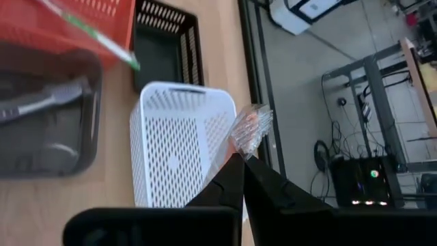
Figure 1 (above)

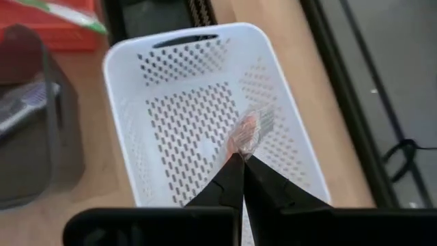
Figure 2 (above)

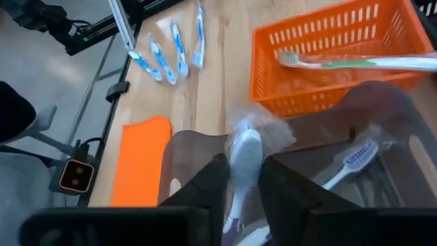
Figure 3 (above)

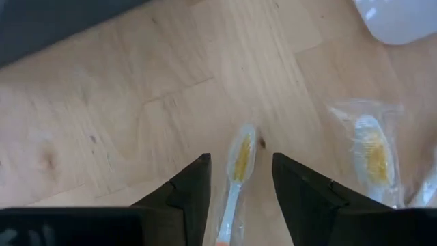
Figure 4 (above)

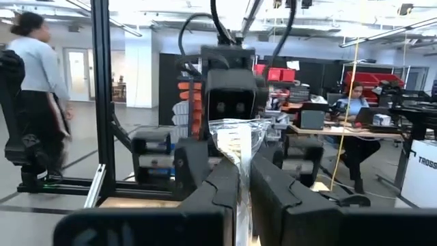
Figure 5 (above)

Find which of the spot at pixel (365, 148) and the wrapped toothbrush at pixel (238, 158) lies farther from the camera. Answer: The spot at pixel (365, 148)
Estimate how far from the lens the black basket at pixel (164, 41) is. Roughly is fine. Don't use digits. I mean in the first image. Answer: Forty centimetres
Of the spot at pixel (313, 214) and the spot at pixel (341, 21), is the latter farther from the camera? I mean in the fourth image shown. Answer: Yes
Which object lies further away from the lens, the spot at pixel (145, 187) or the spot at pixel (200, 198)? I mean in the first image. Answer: The spot at pixel (145, 187)
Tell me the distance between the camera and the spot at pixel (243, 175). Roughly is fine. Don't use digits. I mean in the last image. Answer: Nine centimetres
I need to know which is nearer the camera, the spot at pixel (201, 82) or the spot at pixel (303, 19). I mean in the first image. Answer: The spot at pixel (201, 82)
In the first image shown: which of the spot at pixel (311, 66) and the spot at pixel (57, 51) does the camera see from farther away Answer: The spot at pixel (311, 66)
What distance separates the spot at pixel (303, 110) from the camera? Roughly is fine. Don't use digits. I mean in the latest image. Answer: Two hundred thirteen centimetres
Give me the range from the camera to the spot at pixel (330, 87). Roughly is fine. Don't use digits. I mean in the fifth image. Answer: Four hundred sixty-six centimetres
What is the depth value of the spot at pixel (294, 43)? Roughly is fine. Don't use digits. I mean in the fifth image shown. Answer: Four hundred seventy-nine centimetres
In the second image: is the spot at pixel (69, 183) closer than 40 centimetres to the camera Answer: Yes
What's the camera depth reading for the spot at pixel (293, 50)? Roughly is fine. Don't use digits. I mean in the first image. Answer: Two hundred thirty-nine centimetres
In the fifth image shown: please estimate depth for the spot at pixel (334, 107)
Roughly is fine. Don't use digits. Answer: Two hundred sixty-three centimetres
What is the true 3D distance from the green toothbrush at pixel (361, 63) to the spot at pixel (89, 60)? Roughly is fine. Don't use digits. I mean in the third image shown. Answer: Two hundred ninety-one centimetres
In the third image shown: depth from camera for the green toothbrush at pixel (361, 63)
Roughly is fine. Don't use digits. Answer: Twenty centimetres
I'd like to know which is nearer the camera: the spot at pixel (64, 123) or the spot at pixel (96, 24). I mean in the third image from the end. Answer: The spot at pixel (96, 24)
